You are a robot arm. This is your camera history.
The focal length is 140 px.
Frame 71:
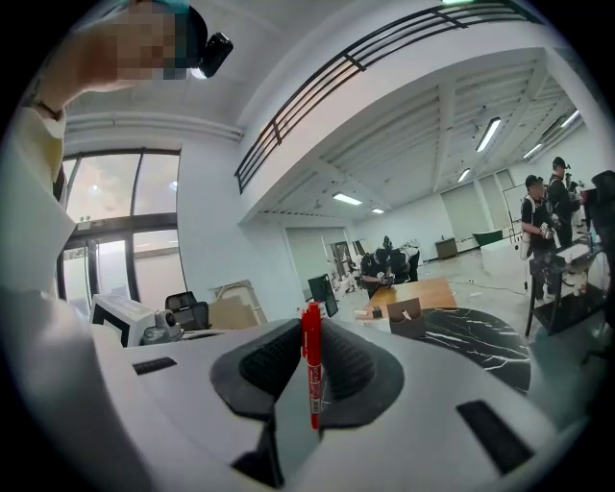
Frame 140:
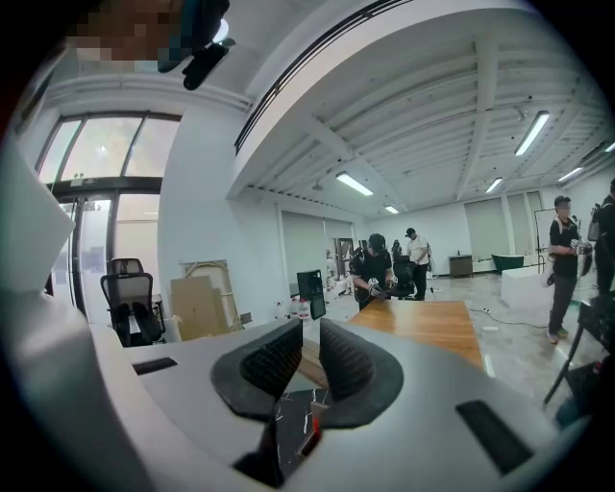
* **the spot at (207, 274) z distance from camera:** 7 feet
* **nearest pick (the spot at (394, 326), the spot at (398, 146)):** the spot at (394, 326)
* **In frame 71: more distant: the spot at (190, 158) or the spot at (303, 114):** the spot at (190, 158)
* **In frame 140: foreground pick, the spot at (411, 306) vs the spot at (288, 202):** the spot at (411, 306)
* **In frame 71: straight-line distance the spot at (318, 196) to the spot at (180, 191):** 10 feet
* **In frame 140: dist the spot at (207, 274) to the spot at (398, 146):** 13 feet
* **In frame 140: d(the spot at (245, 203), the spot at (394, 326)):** 11 feet
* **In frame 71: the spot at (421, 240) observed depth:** 17 feet
